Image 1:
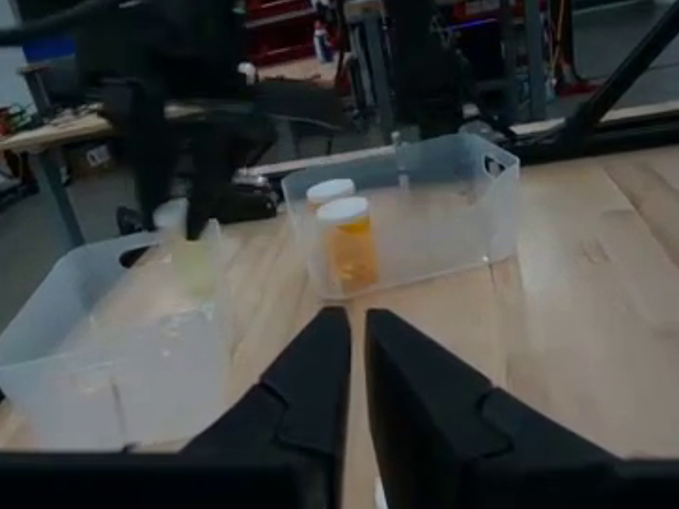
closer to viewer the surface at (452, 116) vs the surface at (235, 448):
surface at (235, 448)
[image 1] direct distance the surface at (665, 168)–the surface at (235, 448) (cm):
71.0
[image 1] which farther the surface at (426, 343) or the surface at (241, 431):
surface at (426, 343)
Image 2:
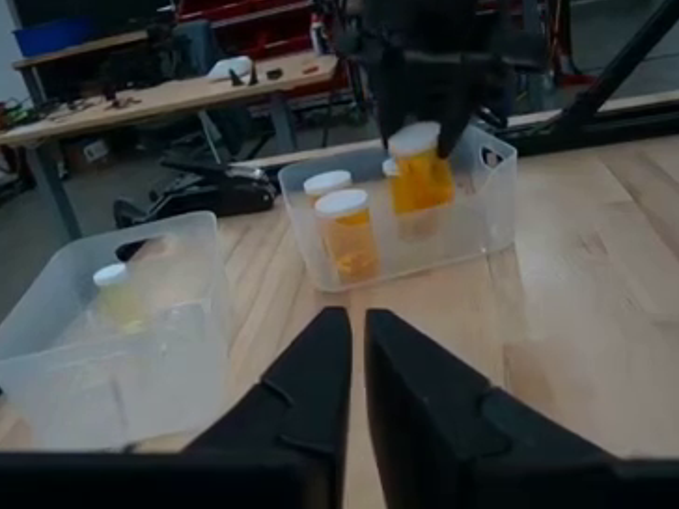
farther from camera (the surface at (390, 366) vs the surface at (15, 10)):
surface at (15, 10)
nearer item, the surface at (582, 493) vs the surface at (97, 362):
surface at (582, 493)
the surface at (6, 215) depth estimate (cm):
420.1
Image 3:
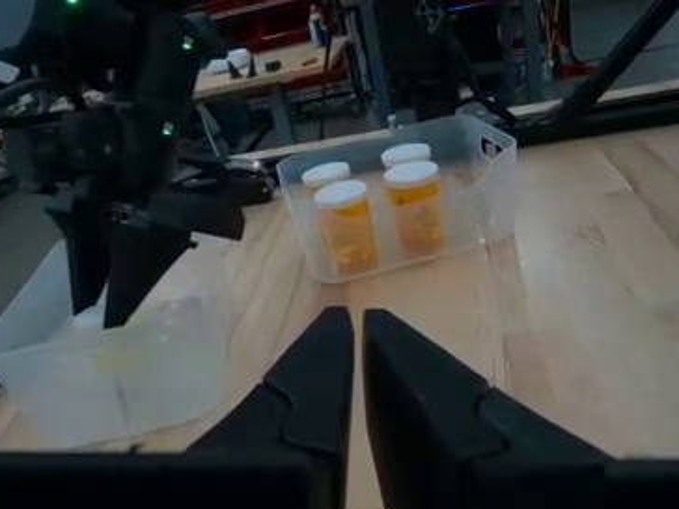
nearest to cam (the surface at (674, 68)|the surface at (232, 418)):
surface at (232, 418)
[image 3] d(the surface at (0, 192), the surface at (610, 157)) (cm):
452.5
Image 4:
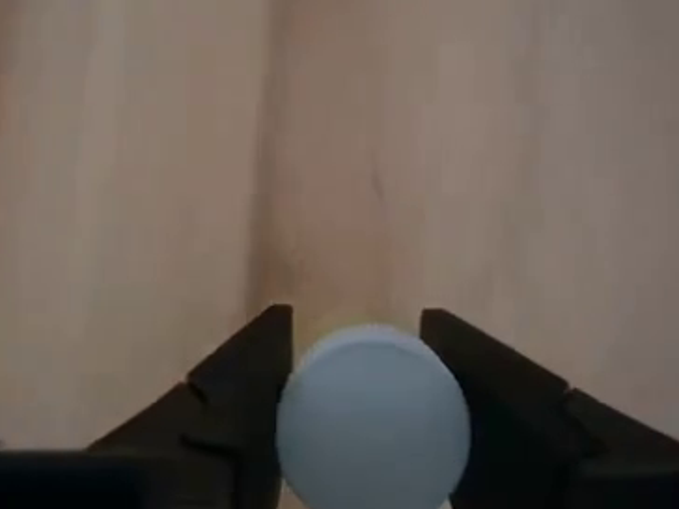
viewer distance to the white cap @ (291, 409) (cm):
8.1
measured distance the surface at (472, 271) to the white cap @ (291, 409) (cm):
10.5
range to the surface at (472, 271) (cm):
17.5
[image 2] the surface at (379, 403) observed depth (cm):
9.1
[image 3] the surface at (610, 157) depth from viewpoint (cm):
65.9
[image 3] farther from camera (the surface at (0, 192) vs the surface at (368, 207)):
surface at (0, 192)
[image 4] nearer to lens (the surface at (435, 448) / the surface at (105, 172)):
surface at (435, 448)
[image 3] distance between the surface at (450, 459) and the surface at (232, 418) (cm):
2.4
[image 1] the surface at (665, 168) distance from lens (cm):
66.1
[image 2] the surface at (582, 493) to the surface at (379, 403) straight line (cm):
5.1
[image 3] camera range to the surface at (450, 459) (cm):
6.4
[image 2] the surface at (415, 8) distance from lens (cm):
43.7
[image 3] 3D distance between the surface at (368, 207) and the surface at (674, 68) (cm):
366.9
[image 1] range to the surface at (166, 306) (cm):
57.2
